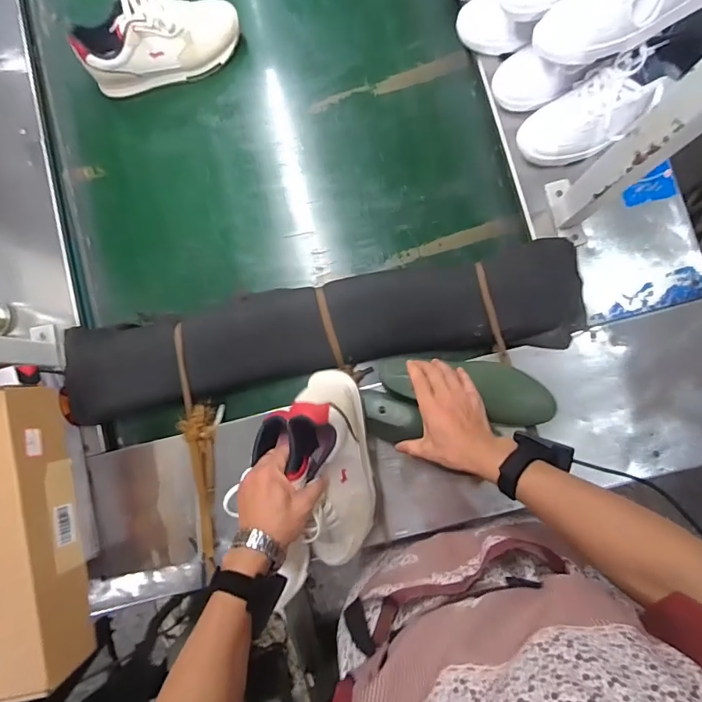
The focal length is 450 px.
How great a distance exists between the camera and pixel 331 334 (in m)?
0.702

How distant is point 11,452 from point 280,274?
459mm

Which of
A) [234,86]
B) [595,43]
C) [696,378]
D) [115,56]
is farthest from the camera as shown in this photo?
[234,86]

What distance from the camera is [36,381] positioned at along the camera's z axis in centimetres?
65.6

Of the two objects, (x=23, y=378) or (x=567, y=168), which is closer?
(x=23, y=378)

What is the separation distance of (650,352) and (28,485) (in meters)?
0.867

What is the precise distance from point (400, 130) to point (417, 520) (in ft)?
2.162

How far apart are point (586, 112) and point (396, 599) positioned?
2.360 feet

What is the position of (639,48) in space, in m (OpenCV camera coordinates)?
(0.400, -0.420, 0.624)

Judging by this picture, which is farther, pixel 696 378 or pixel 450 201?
pixel 450 201

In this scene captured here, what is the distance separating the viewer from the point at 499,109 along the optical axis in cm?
73.7

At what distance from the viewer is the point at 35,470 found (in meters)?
0.559

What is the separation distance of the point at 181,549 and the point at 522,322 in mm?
717

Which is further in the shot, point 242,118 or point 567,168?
point 242,118

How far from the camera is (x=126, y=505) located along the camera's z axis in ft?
2.534

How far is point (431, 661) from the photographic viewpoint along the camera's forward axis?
344mm

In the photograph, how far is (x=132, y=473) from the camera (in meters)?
0.789

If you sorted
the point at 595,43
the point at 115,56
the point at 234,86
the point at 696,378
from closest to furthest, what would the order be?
1. the point at 595,43
2. the point at 696,378
3. the point at 115,56
4. the point at 234,86

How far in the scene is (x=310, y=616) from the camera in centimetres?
132.1

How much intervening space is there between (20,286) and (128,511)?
0.495m

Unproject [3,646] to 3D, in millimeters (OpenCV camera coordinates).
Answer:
(-394, 336, 510)

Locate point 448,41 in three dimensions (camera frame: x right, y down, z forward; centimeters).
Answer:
(18.0, -57.1, 82.9)

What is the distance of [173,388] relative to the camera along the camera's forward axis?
698 millimetres
